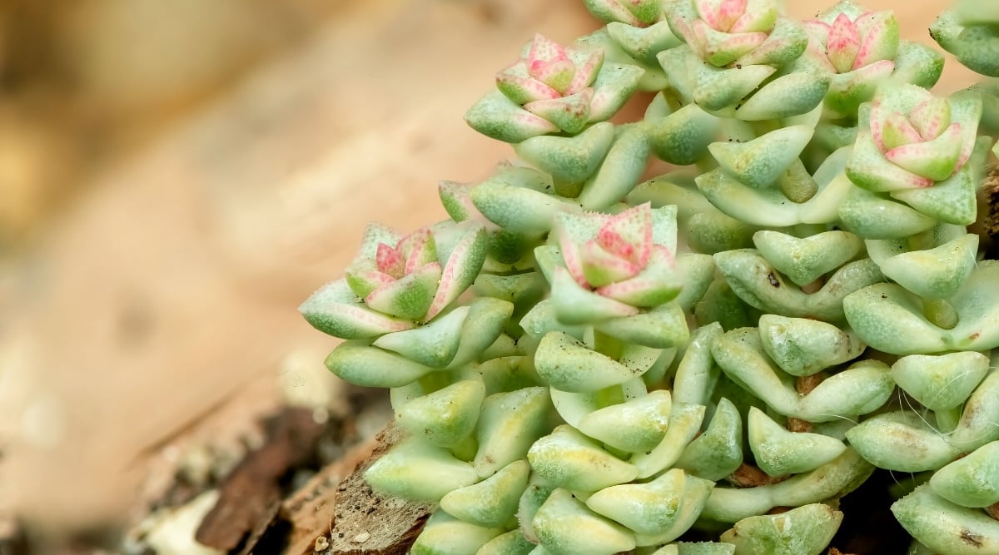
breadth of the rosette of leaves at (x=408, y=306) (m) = 0.015
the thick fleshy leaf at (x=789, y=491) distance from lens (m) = 0.125
